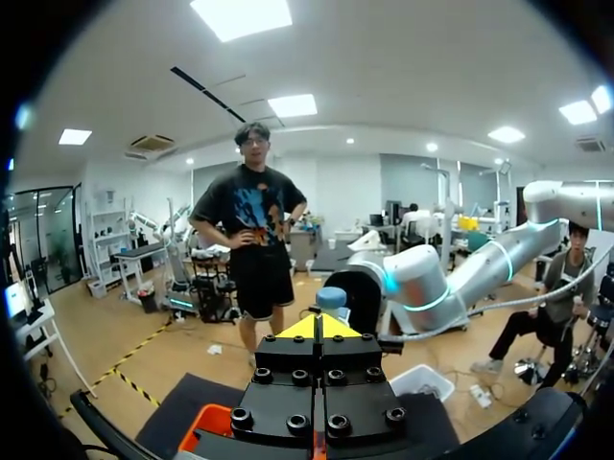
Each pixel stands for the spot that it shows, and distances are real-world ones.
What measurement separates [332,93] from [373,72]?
67.2cm

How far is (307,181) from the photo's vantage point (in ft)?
15.690

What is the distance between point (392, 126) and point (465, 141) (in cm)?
158.7

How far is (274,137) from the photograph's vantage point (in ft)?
11.181

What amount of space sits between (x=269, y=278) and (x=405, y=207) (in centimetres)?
462.9

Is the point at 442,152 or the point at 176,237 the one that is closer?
the point at 176,237

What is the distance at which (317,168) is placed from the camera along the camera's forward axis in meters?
4.751

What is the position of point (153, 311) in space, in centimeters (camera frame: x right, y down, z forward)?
(-214.3, 94.5, 190.3)

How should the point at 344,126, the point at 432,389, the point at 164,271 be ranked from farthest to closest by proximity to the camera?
1. the point at 164,271
2. the point at 344,126
3. the point at 432,389

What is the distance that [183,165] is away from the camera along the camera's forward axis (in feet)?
13.900

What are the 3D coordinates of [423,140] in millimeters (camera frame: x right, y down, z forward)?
(2107, -1967, 3276)

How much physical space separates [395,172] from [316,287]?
11.861 ft

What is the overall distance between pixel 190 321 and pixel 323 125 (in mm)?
3480

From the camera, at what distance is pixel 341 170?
15.536 ft

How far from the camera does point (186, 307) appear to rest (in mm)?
1941

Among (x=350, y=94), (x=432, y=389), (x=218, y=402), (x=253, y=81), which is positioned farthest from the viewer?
(x=350, y=94)

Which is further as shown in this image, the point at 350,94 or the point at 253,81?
the point at 350,94

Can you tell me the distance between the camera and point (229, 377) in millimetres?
1188

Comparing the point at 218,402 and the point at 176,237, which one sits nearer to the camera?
the point at 218,402

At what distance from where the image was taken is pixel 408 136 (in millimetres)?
3220

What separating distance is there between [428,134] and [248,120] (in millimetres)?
3090

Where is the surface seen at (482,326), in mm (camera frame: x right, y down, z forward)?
(1788, 936, 1510)

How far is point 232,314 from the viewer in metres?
2.114
